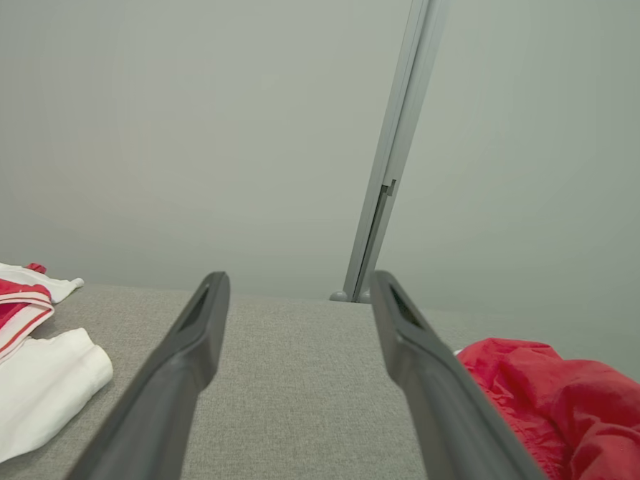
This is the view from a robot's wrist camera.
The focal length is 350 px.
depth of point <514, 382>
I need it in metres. 0.303 m
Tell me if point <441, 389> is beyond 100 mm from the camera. No
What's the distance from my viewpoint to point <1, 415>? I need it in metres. 0.208 m
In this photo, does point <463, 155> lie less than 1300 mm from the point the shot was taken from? Yes
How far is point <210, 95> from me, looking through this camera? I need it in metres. 0.585 m
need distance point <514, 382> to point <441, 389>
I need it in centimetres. 29.3 cm
